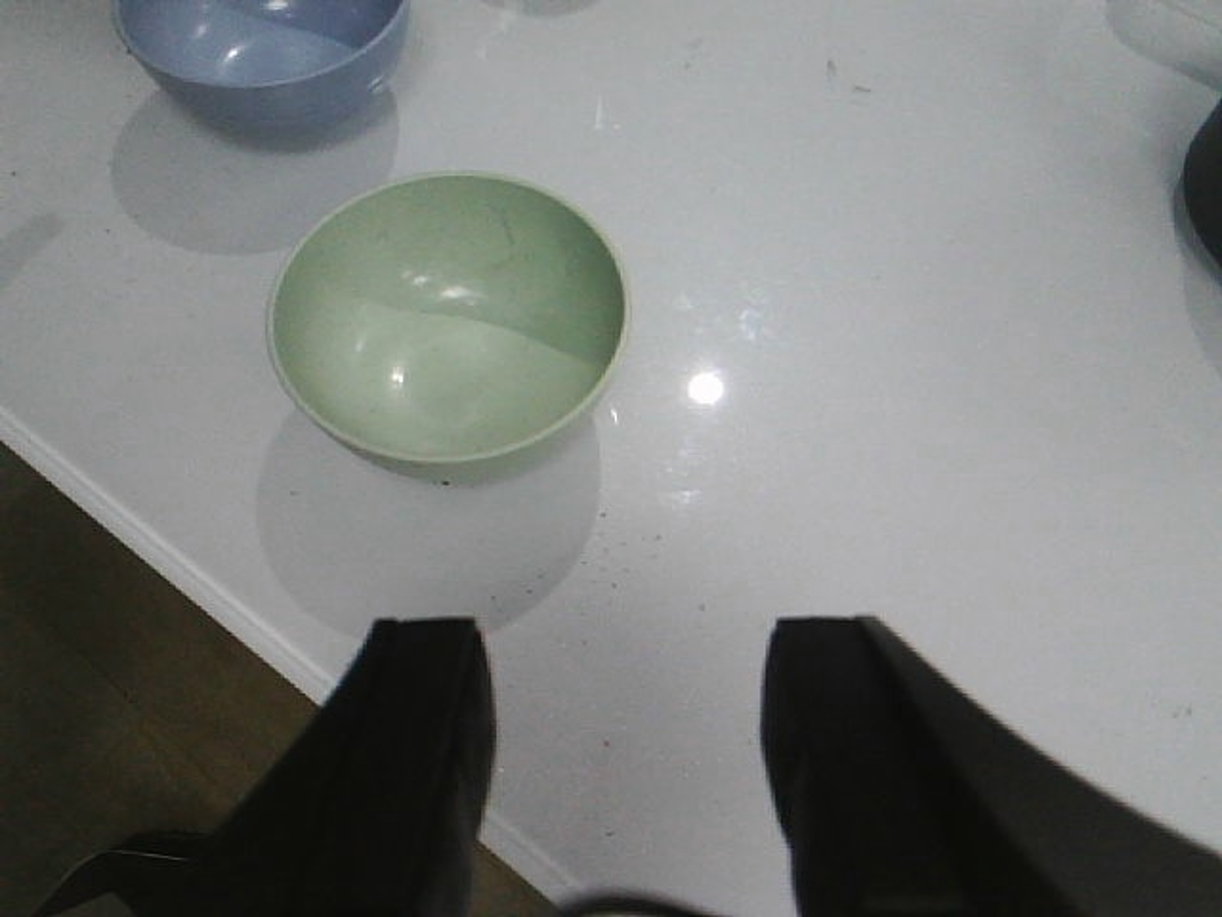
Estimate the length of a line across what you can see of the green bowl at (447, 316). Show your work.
Actual size ~ 13.0 cm
Edges: (270, 348), (624, 289)
Size in pixels = sqrt((624 - 270)**2 + (348 - 289)**2) = 359 px
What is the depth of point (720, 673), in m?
0.346
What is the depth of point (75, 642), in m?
1.080
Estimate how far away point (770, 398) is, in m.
0.404
